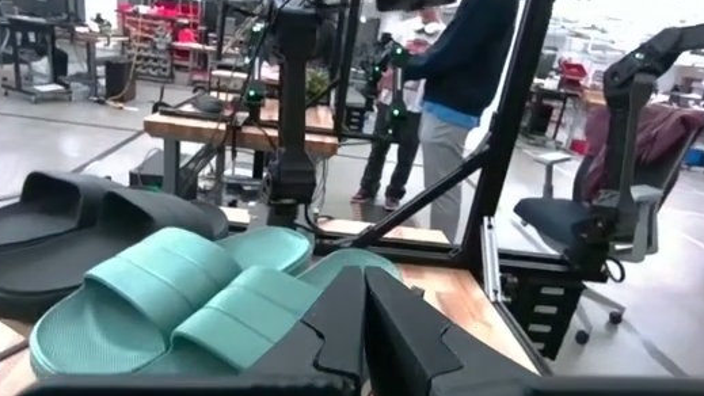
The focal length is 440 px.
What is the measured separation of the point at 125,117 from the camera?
16.094 ft

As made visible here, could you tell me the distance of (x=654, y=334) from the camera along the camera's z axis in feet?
7.83

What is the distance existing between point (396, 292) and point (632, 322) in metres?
2.92

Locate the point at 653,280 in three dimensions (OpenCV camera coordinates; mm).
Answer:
(2030, 556, 3029)

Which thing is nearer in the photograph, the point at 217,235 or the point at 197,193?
the point at 217,235

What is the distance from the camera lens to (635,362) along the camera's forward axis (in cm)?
208.4

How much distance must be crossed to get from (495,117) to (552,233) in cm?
167.0

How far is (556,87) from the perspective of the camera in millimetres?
4439

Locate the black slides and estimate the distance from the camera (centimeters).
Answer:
[42, 223], 39.5 centimeters

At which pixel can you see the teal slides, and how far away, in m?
[164,297], 0.279 m

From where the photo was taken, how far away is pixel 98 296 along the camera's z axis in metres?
0.31

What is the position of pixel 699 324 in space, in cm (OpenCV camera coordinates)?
(198.0, 72.6, 256.5)

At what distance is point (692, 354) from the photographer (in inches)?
88.82

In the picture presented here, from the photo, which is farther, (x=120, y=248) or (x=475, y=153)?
(x=475, y=153)

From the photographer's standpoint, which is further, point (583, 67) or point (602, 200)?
point (583, 67)

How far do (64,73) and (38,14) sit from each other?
0.67 metres

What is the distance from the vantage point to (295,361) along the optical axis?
0.06 m

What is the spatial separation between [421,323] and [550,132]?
511.9 centimetres

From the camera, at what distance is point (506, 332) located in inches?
26.16
